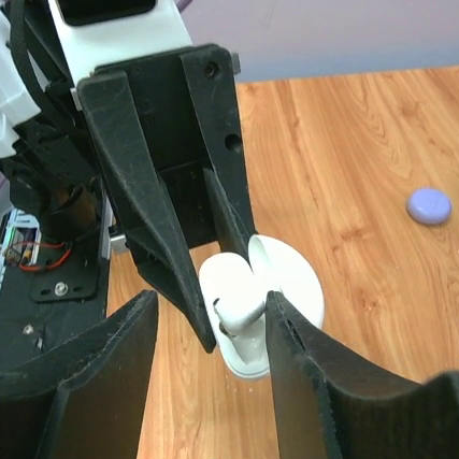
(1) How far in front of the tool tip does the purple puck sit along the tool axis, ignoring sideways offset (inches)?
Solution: 10.6 inches
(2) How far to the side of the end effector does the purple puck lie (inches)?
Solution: right 9.5 inches
